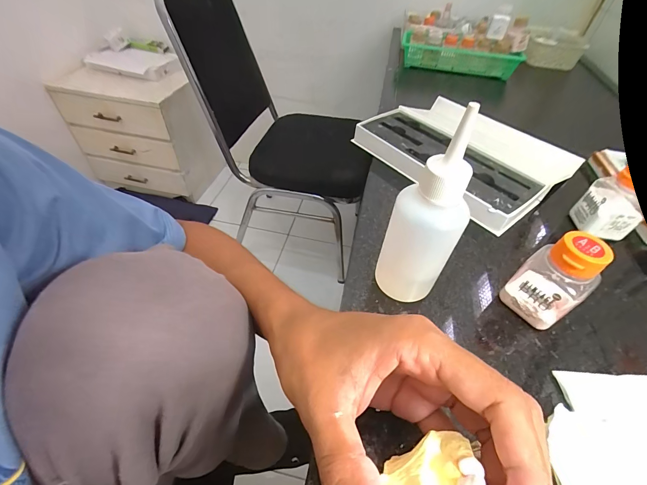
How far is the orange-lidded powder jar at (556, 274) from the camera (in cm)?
22.6
